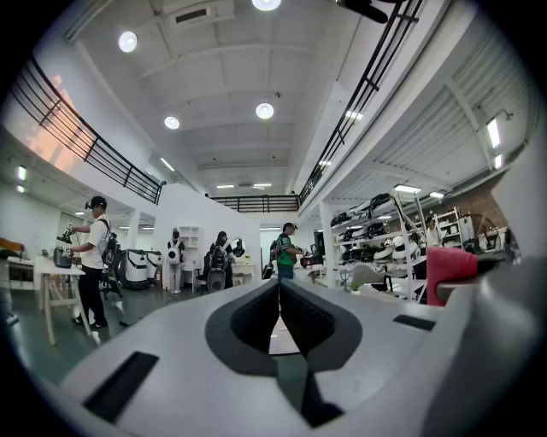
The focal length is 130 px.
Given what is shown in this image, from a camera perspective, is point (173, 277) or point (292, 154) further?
point (292, 154)

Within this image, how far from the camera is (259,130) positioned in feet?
16.368

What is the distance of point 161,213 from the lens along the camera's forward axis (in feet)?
12.349

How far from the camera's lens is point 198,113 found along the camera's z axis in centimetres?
380.0

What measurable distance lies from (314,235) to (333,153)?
4.866 meters

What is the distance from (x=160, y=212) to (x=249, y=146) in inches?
190.61

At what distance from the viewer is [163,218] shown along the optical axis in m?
3.716

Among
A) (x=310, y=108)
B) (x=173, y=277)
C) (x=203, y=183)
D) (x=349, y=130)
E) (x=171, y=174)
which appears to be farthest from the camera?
(x=203, y=183)

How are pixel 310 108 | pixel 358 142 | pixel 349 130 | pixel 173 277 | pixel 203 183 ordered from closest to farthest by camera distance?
pixel 358 142 < pixel 349 130 < pixel 173 277 < pixel 310 108 < pixel 203 183

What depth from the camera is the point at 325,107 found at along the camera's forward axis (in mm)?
2999

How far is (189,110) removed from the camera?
11.621 feet

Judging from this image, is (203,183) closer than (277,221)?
No

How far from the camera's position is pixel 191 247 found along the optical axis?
11.655ft

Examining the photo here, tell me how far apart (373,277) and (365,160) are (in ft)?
6.083

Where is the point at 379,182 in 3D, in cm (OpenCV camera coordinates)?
(278.7, -96.5, 291.4)

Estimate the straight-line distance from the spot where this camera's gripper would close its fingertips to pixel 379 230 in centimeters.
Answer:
229.9

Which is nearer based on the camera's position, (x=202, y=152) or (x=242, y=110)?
(x=242, y=110)

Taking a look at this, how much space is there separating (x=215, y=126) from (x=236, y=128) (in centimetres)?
89.3

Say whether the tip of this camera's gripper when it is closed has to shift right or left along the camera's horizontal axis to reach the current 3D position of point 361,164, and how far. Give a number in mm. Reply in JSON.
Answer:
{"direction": "right", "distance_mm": 1490}

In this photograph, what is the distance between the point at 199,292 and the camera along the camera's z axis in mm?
2953

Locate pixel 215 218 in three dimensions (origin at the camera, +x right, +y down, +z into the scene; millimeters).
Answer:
(-1976, 47, 3953)

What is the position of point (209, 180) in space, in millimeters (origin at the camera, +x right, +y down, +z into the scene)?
(-4321, -2397, 7623)

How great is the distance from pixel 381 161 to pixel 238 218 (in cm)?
413.2

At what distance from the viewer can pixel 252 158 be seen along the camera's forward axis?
6476 mm

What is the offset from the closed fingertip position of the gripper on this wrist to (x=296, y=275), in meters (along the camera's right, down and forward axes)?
(0.363, 1.057, 2.223)

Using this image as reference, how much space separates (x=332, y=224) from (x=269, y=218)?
3203 mm

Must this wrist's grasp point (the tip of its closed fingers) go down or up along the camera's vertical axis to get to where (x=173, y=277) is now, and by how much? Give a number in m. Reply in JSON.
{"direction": "down", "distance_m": 1.652}
